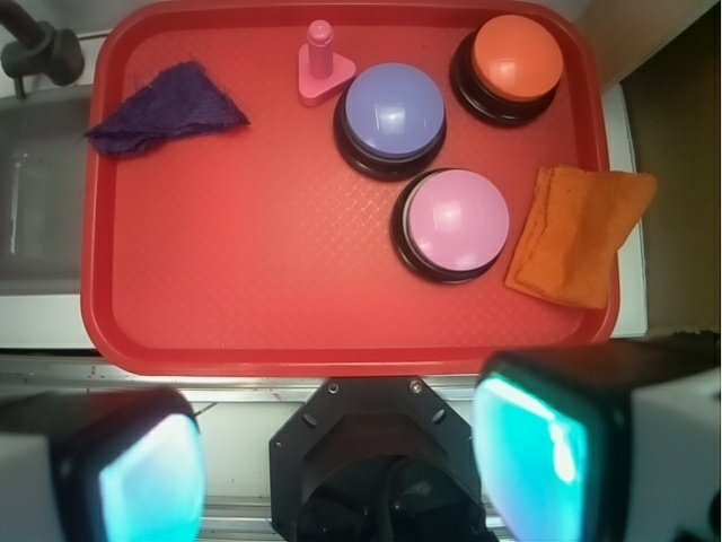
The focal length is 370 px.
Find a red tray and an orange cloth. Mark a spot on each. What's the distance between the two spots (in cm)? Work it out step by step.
Red tray: at (248, 294), depth ≈ 28.4 cm
Orange cloth: at (578, 235), depth ≈ 27.2 cm
Offset in the image plane ≈ 25.3 cm
Depth offset = 28.4 - 27.2 = 1.2 cm
Total distance = √(offset in the image plane² + depth offset²) = √(25.3² + 1.2²) = 25.3 cm
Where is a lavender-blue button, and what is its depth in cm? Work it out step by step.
Location: (394, 111)
Edges: (344, 114), (445, 114)
Span in pixels = 445 - 344 = 101 px
True span ≈ 7.2 cm
Depth = focal length · true span / span in pixels = 370 · 7.2 / 101 = 26.4 cm
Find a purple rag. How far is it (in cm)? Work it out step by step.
Location: (164, 107)
Edges: (94, 126), (224, 91)
Span in pixels = √((224 - 94)² + (126 - 91)²) = 135 px
True span ≈ 10.4 cm
Depth = focal length · true span / span in pixels = 370 · 10.4 / 135 = 28.5 cm
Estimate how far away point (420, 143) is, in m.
0.262
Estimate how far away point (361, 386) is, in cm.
26.7
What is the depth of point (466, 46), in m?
0.276
